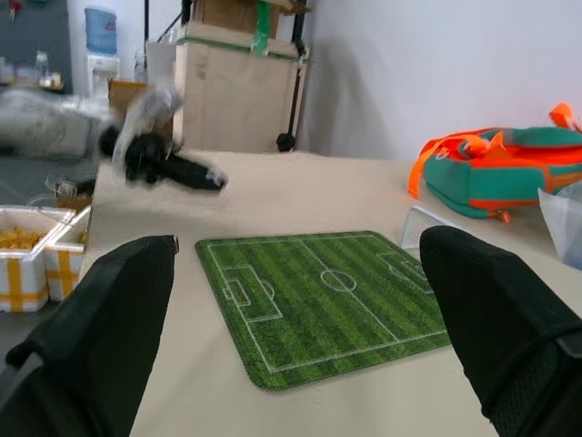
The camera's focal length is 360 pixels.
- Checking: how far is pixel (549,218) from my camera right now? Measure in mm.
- 461 millimeters
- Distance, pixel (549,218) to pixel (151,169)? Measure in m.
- 0.503 meters
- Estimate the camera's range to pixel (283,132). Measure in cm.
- 131.0 centimeters
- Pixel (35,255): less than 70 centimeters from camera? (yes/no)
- no
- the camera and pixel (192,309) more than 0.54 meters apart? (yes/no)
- no
